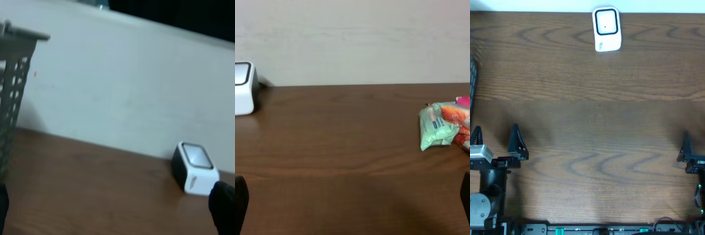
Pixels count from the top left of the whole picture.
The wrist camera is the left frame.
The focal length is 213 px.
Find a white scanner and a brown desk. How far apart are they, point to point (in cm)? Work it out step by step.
White scanner: pixel (194, 169), depth ≈ 49.1 cm
Brown desk: pixel (86, 192), depth ≈ 42.4 cm
Gap in the image plane ≈ 24.5 cm
Depth gap = 49.1 - 42.4 = 6.7 cm
Total distance = sqrt(gap in the image plane^2 + depth gap^2) = sqrt(24.5^2 + 6.7^2) = 25.4 cm
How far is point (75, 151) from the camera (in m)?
0.566
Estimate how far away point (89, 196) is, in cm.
41.4
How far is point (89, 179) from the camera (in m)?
0.465
